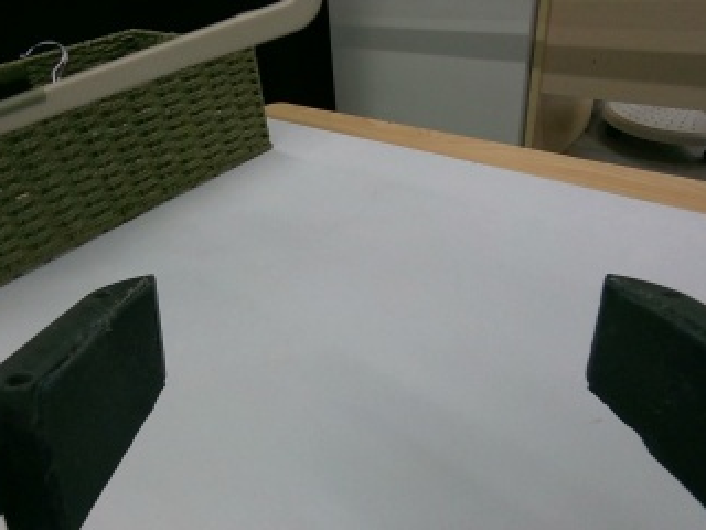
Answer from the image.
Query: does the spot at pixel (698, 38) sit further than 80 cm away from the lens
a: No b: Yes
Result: b
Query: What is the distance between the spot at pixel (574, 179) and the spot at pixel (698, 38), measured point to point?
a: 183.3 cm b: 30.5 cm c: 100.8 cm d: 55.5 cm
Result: c
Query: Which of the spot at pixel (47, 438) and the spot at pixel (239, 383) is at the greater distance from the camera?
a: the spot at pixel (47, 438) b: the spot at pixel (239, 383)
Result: b
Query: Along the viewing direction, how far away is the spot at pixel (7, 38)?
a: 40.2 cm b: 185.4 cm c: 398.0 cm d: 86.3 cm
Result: d
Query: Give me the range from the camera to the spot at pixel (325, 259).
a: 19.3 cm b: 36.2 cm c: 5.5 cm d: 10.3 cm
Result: b
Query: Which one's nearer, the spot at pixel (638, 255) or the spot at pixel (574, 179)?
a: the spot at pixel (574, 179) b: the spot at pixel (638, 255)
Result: b
